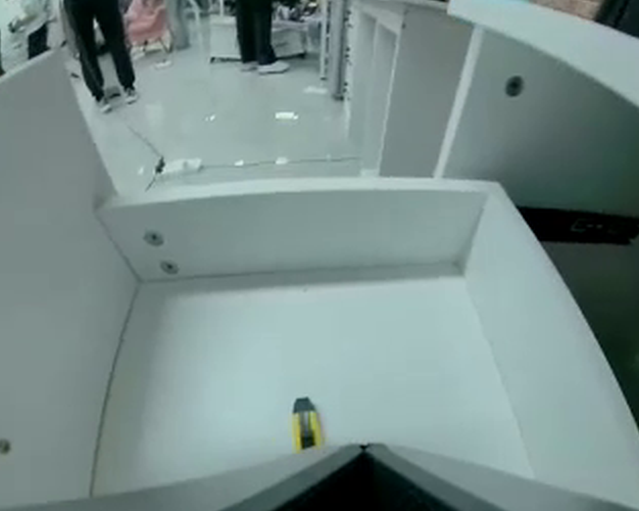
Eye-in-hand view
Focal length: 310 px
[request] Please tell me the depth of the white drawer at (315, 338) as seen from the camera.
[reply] 21.8cm
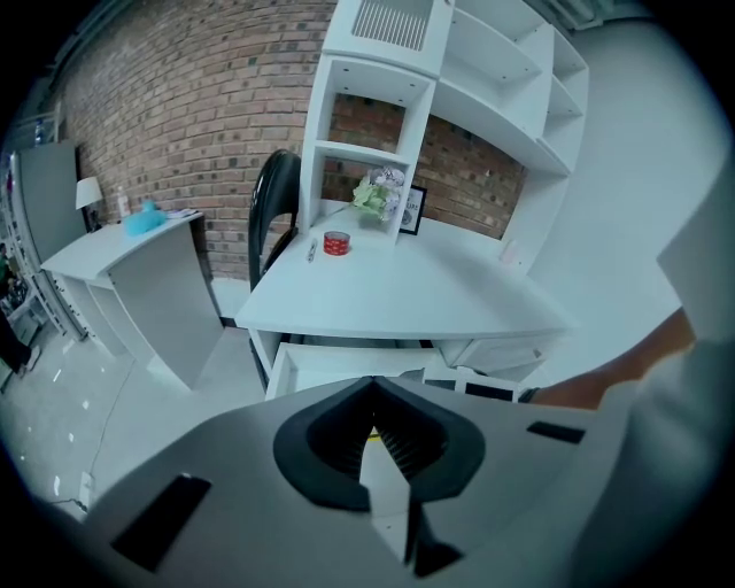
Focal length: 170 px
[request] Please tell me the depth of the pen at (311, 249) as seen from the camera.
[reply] 38.3cm
